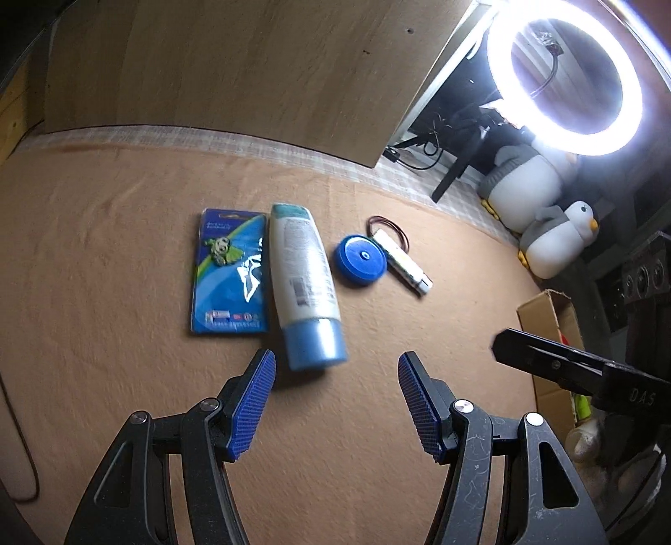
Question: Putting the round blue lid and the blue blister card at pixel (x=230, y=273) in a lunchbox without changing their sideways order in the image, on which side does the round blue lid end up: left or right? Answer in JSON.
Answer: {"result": "right"}

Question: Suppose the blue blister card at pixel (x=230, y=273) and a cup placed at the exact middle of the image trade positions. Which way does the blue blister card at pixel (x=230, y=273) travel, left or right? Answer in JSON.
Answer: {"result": "right"}

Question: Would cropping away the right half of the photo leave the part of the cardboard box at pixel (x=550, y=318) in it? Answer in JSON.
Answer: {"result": "no"}

